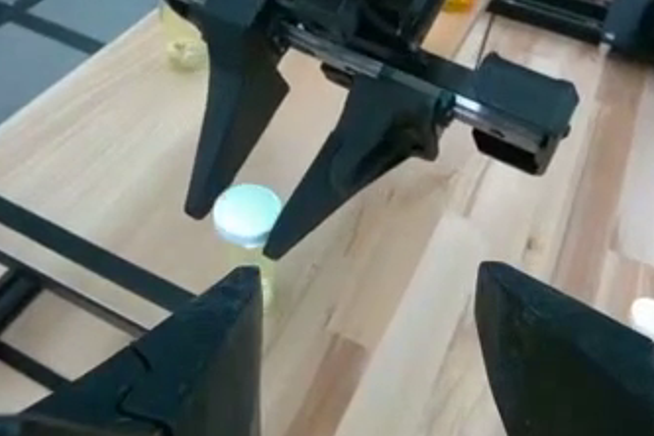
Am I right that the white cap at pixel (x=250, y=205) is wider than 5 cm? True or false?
False.
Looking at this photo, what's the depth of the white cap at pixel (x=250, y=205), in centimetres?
24.4 cm from the camera.
